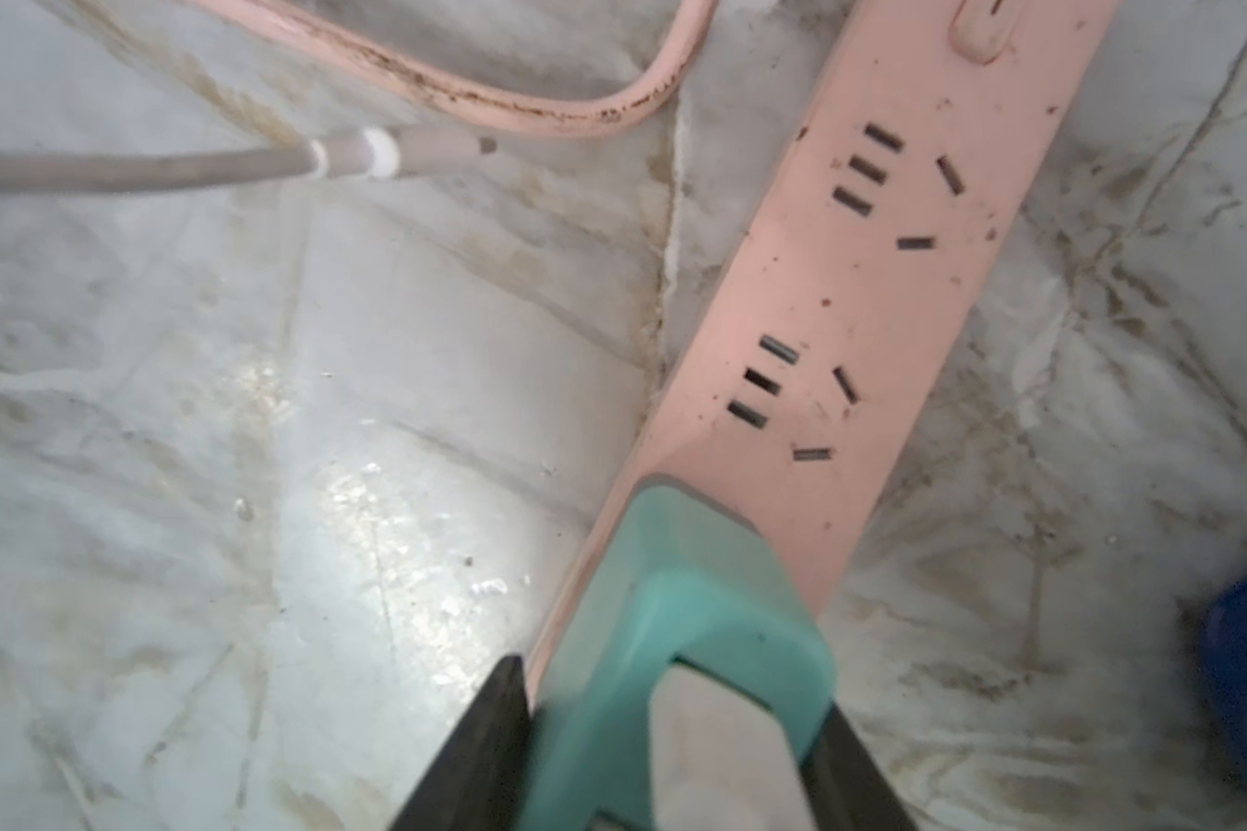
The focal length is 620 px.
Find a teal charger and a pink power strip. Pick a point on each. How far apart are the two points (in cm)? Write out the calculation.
Teal charger: pixel (687, 597), depth ≈ 7.3 cm
Pink power strip: pixel (846, 294), depth ≈ 11.6 cm
Gap across the image ≈ 4.8 cm
Depth gap = 11.6 − 7.3 = 4.3 cm
Total distance = √(gap across the image² + depth gap²) = √(4.8² + 4.3²) = 6.4 cm
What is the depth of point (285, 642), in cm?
13.7
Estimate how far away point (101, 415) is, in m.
0.13
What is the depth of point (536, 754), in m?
0.08
